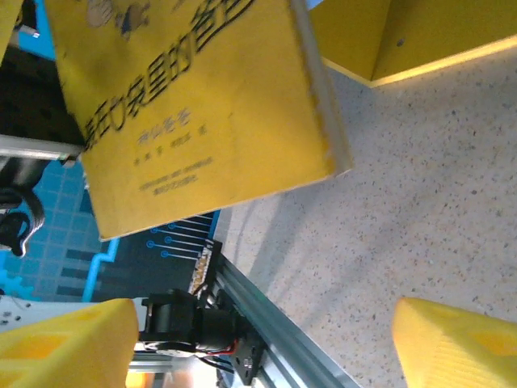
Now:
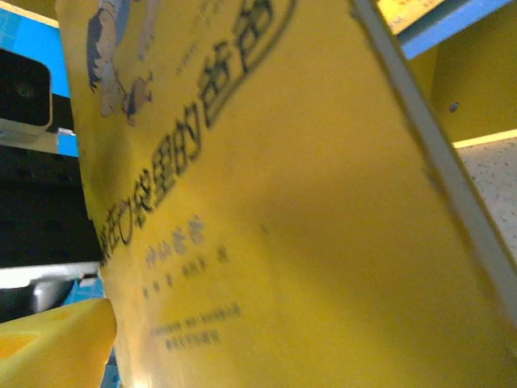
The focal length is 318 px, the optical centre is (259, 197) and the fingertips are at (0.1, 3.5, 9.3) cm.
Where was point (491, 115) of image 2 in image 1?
[428, 47]
